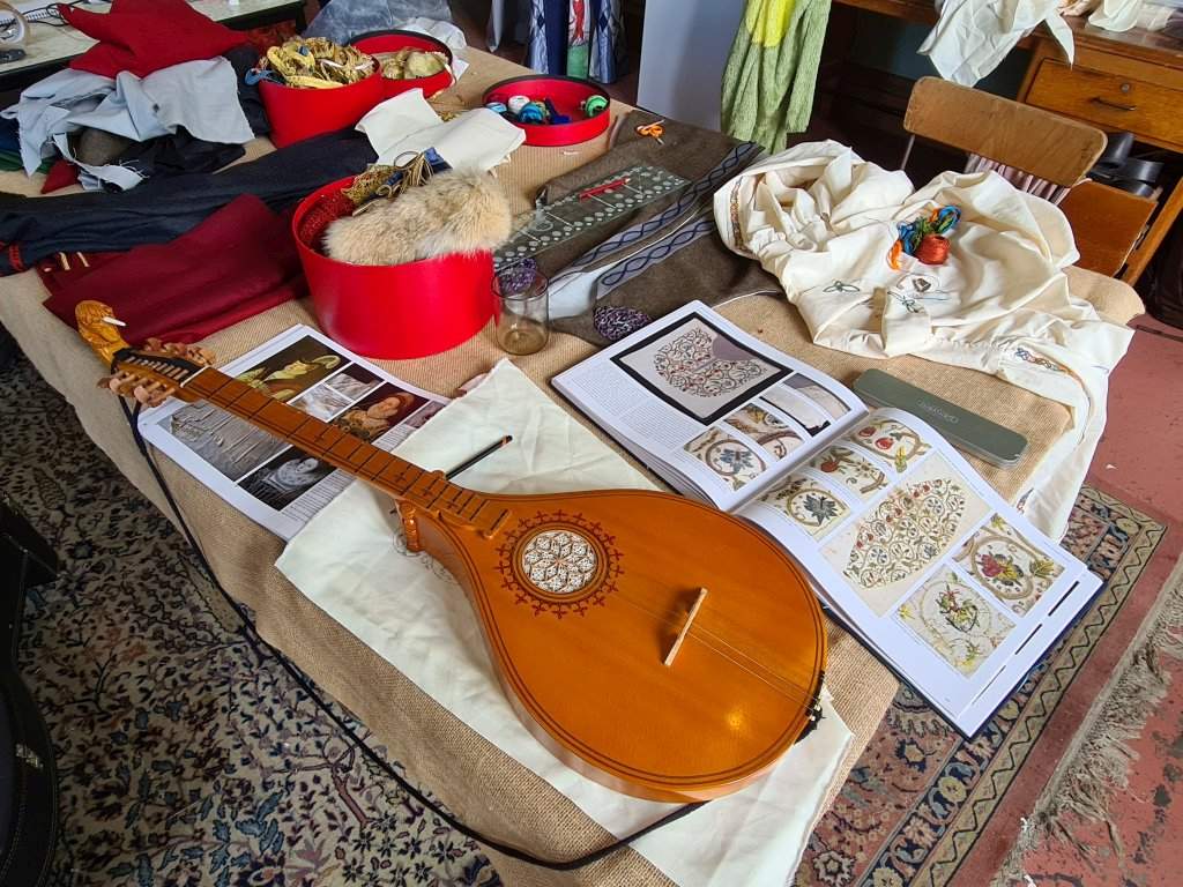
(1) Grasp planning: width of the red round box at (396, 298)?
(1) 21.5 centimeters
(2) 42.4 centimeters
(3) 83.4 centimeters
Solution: (1)
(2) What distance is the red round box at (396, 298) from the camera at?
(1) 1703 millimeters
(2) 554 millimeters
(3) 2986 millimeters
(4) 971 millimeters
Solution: (4)
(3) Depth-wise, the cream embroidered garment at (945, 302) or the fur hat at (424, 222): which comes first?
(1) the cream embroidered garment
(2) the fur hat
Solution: (2)
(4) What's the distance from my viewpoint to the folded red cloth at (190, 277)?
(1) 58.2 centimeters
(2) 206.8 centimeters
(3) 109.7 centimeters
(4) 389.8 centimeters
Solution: (3)
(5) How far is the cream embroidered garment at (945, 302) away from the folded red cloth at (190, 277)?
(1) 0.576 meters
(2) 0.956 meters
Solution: (2)
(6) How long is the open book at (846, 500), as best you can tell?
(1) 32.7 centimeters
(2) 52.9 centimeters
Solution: (2)
